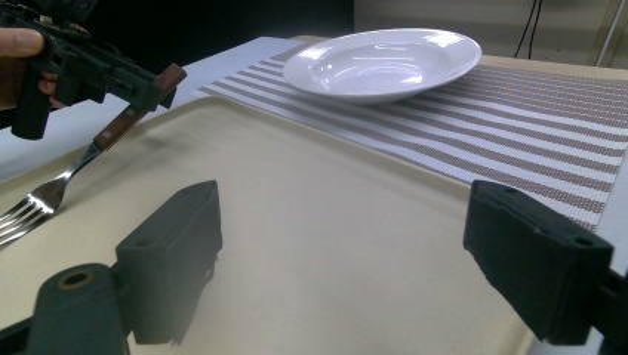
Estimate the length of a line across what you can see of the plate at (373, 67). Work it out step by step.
Real span ≈ 19.7 cm
Opposite edges: (285, 78), (480, 54)
Apparent span = √((480 − 285)² + (78 − 54)²) = 196 px
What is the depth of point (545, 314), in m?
0.07
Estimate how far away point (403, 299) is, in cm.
15.8
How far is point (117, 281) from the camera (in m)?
0.06
